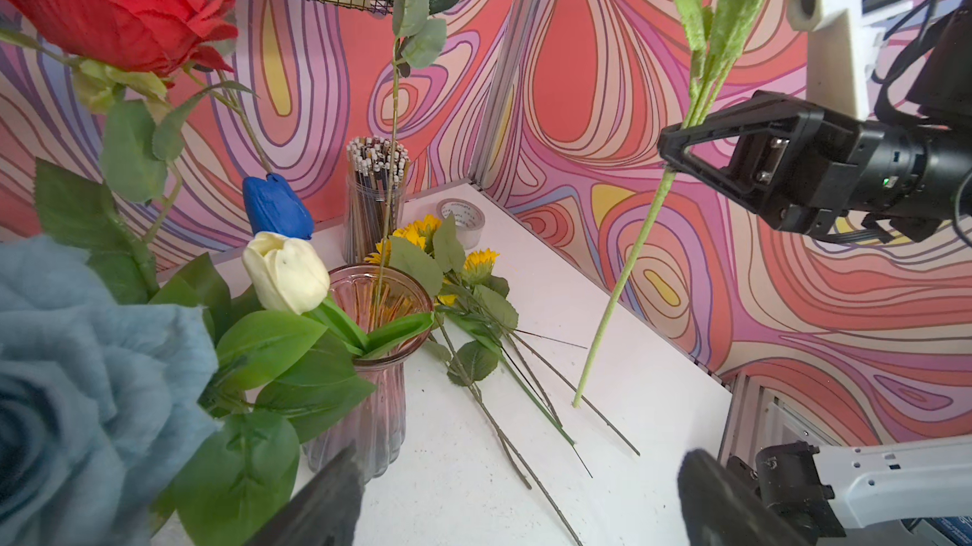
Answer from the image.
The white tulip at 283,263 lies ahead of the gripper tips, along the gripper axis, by 9.5 cm.
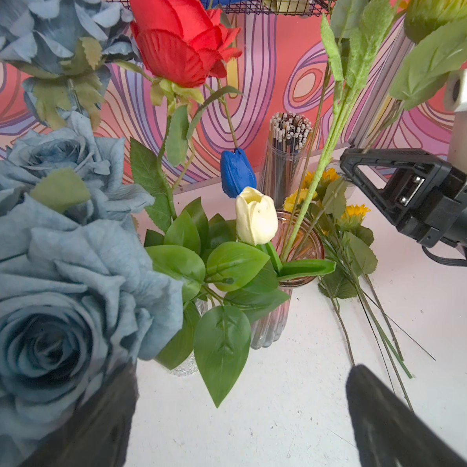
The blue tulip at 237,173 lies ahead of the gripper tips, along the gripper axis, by 16.9 cm.
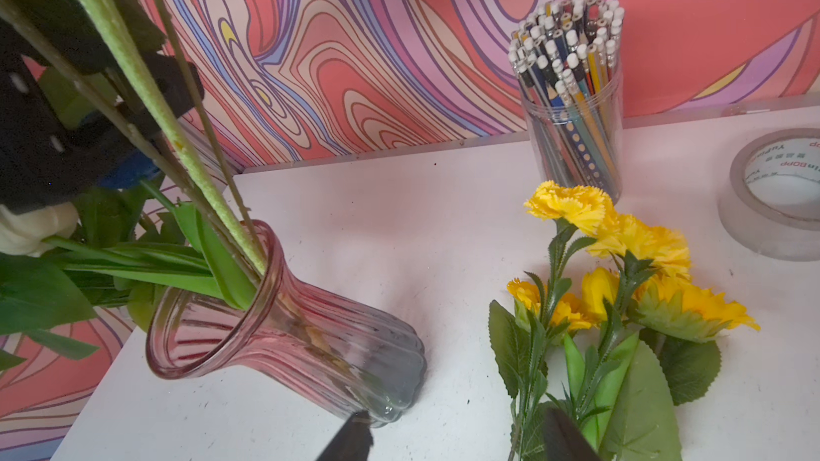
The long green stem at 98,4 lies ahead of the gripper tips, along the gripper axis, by 7.2 cm.
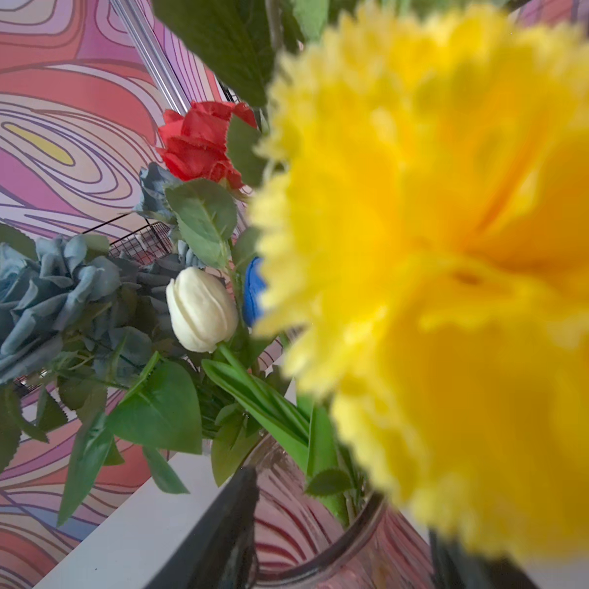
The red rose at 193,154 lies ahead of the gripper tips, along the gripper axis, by 16.5 cm.
